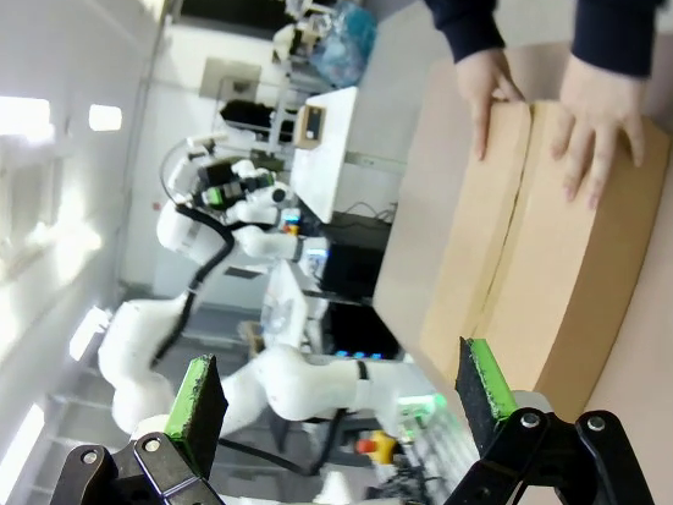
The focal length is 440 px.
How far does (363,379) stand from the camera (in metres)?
0.923

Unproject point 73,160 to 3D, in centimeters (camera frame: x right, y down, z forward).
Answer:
(-235.4, -83.1, 347.3)

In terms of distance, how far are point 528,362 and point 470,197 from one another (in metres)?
0.238

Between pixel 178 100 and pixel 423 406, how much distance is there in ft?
18.394

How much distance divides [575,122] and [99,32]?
14.190ft

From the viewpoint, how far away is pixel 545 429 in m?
0.096

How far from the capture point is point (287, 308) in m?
2.254

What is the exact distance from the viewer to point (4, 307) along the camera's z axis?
2.409 m

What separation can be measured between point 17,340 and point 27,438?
882mm

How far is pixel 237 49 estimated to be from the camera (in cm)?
552.8

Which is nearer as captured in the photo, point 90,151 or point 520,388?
point 520,388

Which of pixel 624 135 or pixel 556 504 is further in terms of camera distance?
pixel 556 504

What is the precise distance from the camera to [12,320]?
2569 millimetres

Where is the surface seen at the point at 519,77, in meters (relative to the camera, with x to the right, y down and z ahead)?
(0.290, -0.274, 0.625)

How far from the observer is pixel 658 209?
0.374m

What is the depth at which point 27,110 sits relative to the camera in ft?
7.851

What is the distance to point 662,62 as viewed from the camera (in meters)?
0.363

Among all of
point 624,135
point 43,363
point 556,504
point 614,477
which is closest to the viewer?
point 614,477

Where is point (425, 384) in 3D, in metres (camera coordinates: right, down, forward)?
(0.203, 0.297, 0.965)

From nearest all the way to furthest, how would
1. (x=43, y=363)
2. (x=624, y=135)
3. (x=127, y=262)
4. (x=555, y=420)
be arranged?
(x=555, y=420) → (x=624, y=135) → (x=43, y=363) → (x=127, y=262)

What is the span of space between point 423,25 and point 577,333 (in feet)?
10.062

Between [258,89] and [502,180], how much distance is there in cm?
571.9

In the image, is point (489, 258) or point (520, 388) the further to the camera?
point (489, 258)
